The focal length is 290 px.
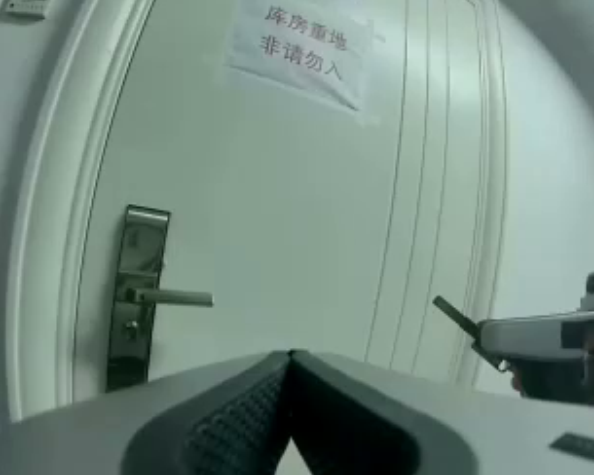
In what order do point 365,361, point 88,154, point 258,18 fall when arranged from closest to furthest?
point 88,154
point 258,18
point 365,361

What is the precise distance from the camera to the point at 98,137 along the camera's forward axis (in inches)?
15.78

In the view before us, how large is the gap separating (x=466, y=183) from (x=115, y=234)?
2.727 feet

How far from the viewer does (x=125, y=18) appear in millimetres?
385

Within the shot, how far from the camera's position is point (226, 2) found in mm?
461

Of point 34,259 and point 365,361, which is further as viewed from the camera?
point 365,361

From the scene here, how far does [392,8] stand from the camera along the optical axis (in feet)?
2.021

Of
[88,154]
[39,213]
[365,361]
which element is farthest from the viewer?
[365,361]

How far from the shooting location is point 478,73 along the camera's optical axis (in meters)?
0.754

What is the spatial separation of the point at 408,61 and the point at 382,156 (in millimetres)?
278

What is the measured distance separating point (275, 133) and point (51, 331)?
0.524 meters

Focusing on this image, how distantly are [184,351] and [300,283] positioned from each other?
24.7cm

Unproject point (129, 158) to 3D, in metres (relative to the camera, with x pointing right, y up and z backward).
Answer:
(-0.275, 0.127, -0.427)

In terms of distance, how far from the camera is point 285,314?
55.6 centimetres

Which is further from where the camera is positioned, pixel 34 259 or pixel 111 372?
pixel 111 372

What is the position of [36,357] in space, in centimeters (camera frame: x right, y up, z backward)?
(-42.5, -20.9, -37.0)

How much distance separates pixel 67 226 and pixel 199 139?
10.35 inches

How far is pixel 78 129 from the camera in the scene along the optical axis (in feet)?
1.243

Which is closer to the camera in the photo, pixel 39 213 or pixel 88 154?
pixel 39 213

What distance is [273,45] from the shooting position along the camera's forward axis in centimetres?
50.4

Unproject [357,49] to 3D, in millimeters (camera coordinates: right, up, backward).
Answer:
(141, 421, -579)

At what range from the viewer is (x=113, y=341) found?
16.89 inches

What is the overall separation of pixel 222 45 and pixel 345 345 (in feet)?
2.144
